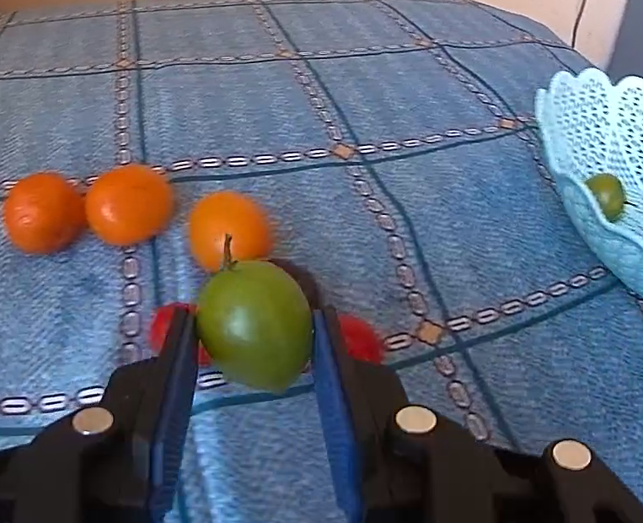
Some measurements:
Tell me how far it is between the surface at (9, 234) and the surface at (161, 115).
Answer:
approximately 13.1 centimetres
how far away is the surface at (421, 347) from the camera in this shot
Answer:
approximately 21.7 centimetres
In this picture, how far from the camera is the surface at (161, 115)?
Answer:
approximately 29.6 centimetres
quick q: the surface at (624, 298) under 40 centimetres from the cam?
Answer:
yes
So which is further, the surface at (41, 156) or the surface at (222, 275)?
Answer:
the surface at (41, 156)
